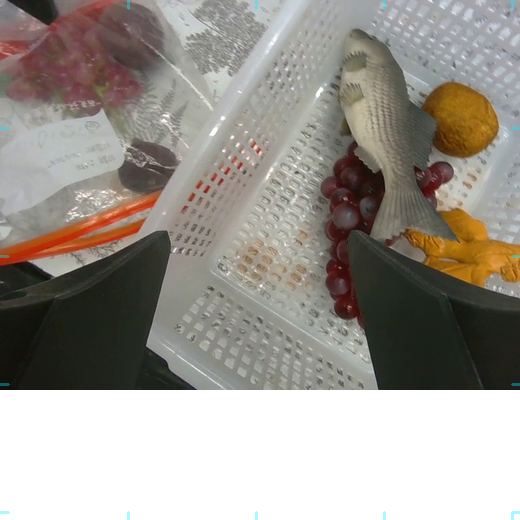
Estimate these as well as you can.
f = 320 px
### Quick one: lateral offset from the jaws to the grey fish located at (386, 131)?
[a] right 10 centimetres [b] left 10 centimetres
a

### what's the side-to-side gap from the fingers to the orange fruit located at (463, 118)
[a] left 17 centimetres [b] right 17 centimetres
b

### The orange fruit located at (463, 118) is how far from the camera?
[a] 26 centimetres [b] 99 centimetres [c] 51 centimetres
a

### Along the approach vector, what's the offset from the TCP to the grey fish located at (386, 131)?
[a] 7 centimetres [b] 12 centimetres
b

